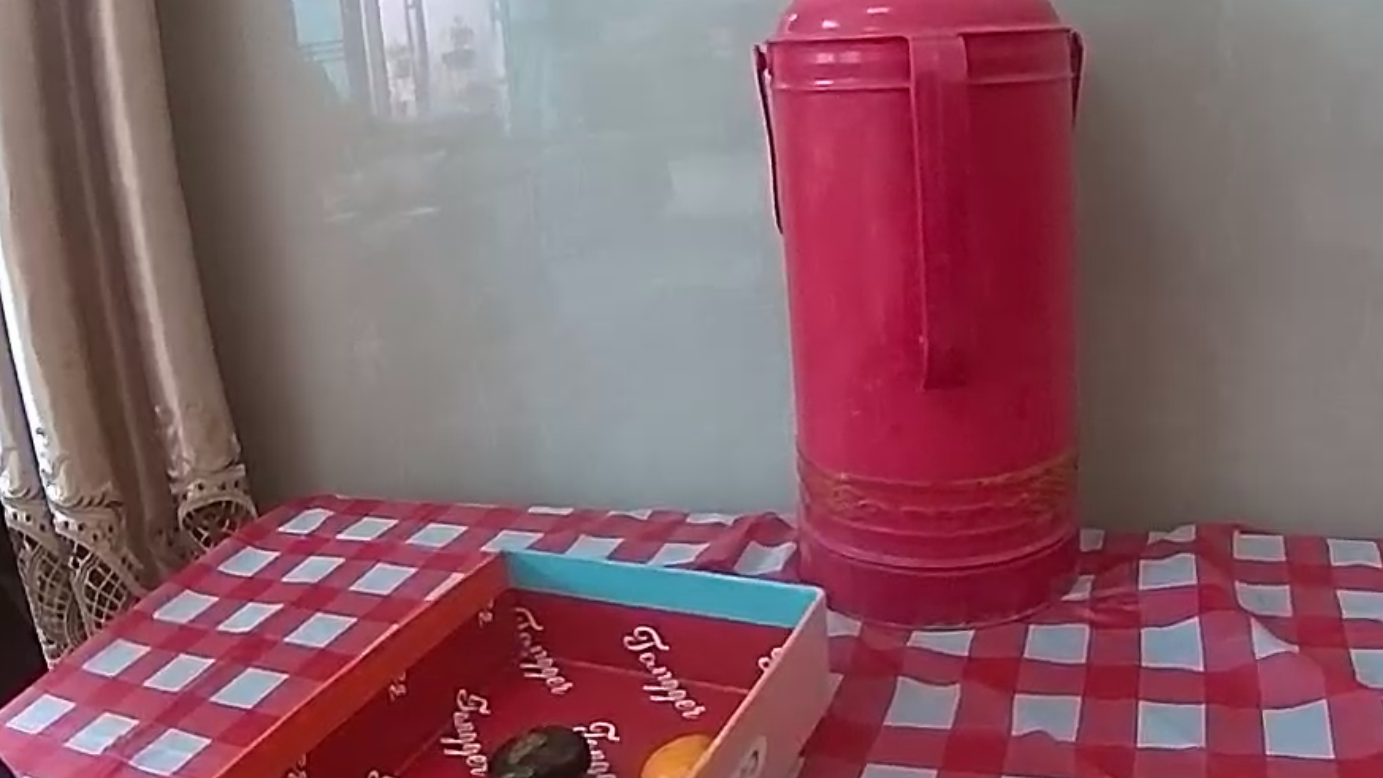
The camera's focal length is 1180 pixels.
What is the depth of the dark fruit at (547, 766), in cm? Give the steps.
Real size ≈ 4.2 cm
Edges: (488, 766), (590, 766)
Apparent size = 590 − 488 = 102 px
Depth = focal length × real size / apparent size = 1180 × 4.2 / 102 = 48.6 cm
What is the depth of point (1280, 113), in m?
0.587
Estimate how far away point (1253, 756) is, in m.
0.470
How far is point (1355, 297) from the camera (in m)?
0.614
